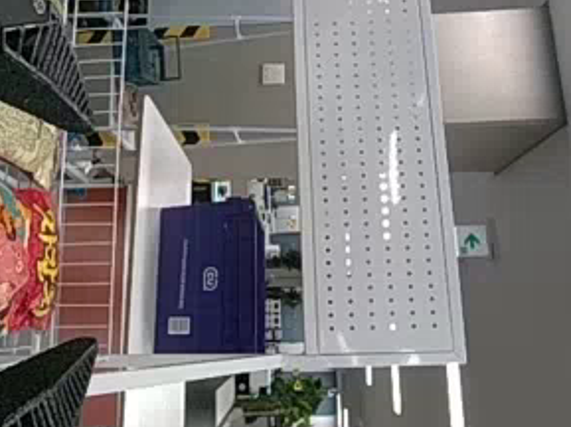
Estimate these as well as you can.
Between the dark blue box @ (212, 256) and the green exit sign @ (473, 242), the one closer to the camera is the dark blue box.
